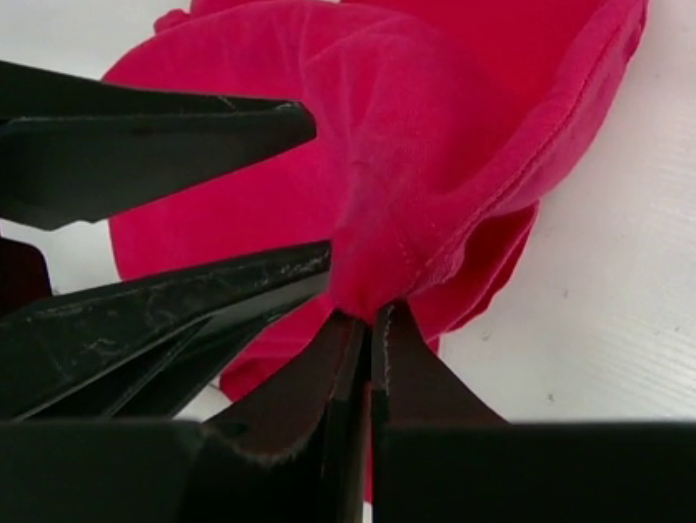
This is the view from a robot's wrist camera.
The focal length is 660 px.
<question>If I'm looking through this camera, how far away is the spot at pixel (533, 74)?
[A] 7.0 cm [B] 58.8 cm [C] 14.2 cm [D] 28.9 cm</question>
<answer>D</answer>
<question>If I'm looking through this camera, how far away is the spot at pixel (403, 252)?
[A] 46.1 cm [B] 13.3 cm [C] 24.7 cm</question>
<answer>B</answer>
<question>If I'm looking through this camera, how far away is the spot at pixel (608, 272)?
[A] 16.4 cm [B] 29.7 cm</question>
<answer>B</answer>
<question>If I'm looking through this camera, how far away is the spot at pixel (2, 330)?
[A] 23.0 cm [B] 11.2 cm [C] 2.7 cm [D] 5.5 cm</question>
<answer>B</answer>
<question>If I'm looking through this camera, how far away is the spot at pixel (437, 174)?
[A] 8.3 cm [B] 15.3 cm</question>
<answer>B</answer>
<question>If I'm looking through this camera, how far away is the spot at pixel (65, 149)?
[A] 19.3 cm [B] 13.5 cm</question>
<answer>B</answer>
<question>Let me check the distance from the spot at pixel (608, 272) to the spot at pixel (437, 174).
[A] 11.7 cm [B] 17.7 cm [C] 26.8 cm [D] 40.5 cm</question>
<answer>B</answer>
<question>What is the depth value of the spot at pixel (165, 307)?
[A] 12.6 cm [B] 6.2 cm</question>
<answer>A</answer>
